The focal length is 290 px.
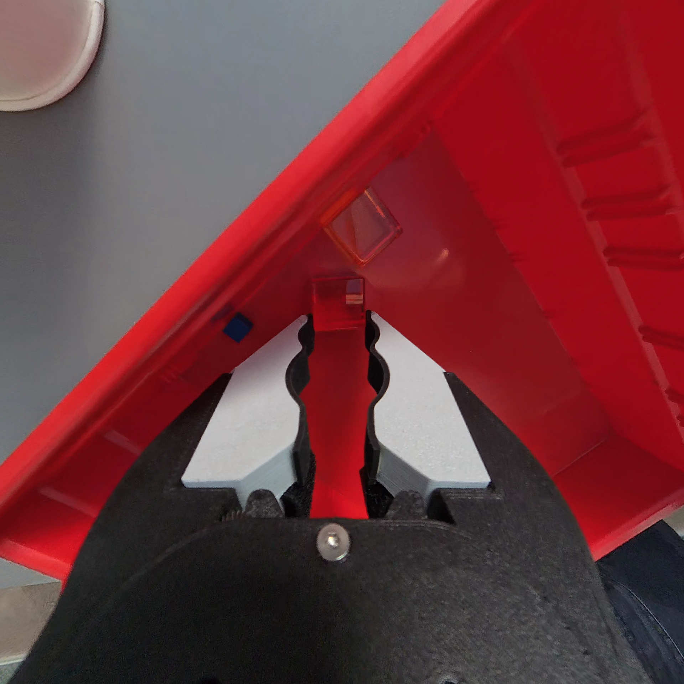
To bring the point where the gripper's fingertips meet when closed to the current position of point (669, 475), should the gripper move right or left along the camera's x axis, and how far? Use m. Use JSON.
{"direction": "right", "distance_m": 0.219}

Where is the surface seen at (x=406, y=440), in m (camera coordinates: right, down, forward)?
(0.016, 0.025, 0.072)

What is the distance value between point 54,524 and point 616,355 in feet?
0.824

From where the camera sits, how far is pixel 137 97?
4.67 inches

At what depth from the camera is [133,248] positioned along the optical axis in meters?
0.138

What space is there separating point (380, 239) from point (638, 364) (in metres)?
0.150

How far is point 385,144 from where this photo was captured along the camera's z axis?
7.6 centimetres

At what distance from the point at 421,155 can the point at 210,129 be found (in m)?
0.098

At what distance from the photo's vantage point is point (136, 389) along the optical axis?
0.086 metres

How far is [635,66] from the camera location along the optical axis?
0.071 metres

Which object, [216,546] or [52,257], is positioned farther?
[52,257]

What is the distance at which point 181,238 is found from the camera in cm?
13.9

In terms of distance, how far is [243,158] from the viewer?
13.1cm

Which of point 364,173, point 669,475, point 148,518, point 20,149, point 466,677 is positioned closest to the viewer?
point 466,677

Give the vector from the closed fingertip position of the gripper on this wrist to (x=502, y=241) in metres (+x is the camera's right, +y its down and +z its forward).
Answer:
(0.090, -0.042, 0.006)

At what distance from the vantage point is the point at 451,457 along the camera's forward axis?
68 millimetres

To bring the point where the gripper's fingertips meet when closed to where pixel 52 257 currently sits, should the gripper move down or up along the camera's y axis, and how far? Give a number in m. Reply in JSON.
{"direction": "up", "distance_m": 0.025}

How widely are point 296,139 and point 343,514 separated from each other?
22.5 cm

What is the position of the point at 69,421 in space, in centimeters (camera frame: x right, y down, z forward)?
(-5.4, 1.6, 5.7)

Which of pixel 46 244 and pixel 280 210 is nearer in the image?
pixel 280 210

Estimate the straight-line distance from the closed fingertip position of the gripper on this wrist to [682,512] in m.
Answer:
0.373

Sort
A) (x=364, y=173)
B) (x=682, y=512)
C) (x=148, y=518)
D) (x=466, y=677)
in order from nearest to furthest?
(x=466, y=677) → (x=148, y=518) → (x=364, y=173) → (x=682, y=512)

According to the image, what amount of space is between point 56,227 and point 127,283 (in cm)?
3.5

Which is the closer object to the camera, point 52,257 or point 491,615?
point 491,615

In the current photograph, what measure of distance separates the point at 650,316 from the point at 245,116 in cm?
19.5

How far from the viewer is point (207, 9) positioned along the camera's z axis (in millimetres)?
112

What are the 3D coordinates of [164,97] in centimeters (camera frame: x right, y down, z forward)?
(-7.4, -10.2, 12.0)
